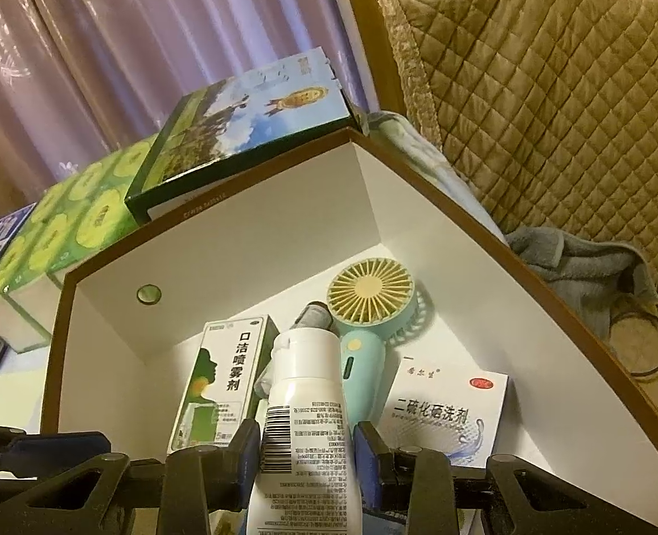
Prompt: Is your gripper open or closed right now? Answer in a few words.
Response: Partly open, around an object

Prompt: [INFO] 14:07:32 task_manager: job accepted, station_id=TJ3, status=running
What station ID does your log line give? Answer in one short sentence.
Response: The station ID in the log line is TJ3.

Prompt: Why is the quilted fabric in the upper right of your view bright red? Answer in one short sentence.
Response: The quilted fabric isn't red; it is a golden tan colour.

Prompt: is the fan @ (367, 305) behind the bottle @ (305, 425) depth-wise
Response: yep

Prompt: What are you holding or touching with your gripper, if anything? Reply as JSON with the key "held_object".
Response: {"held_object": "white bottle"}

